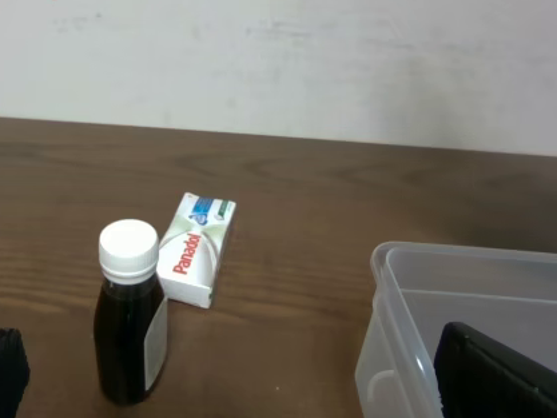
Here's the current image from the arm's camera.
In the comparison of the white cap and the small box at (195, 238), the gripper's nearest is the white cap.
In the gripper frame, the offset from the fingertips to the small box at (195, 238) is 2.1 centimeters to the left, 11.7 centimeters down and 23.4 centimeters forward.
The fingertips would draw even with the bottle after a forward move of 10.2 centimeters.
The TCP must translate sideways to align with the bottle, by 4.6 centimeters to the left.
